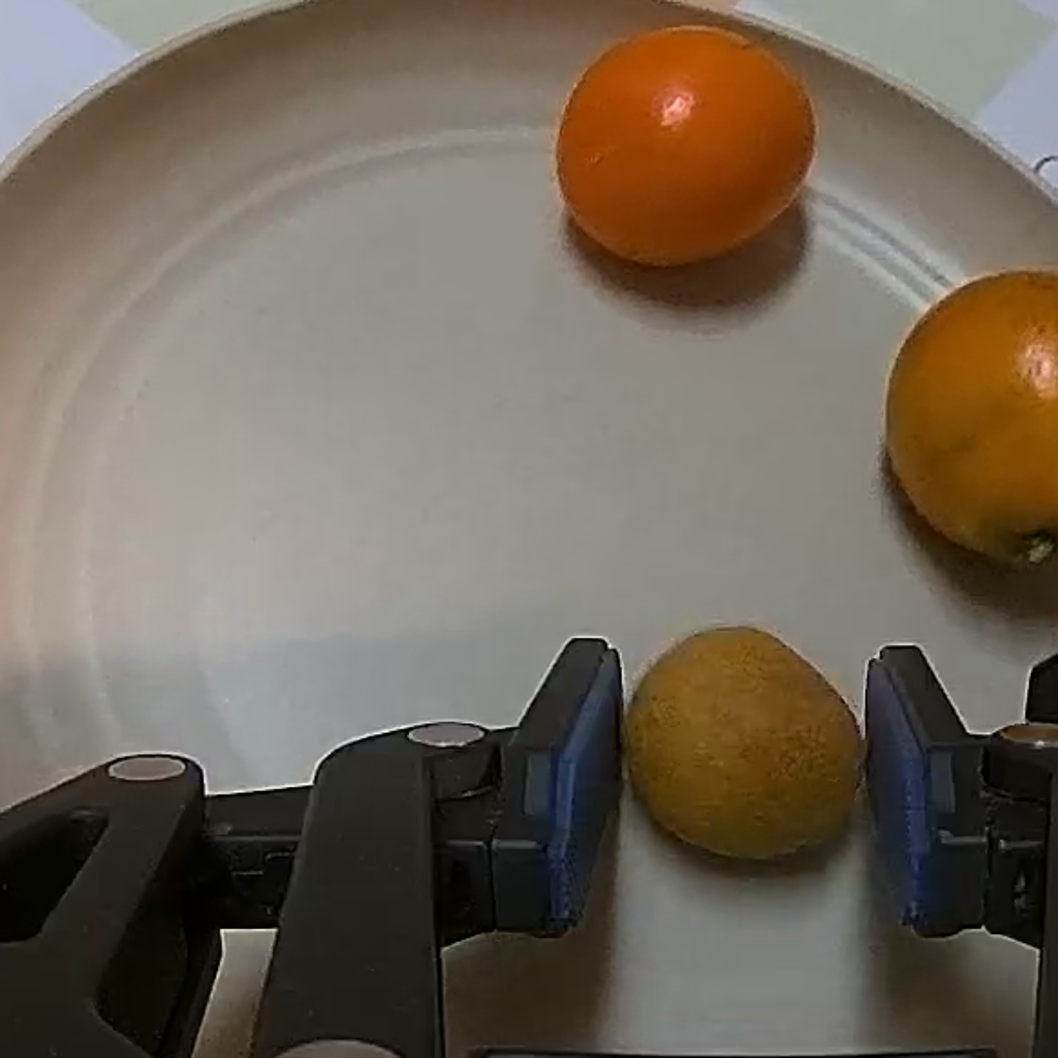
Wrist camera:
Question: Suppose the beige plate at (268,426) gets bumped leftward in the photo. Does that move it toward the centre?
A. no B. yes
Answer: A

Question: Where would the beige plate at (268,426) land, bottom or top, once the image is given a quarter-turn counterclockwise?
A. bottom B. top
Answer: A

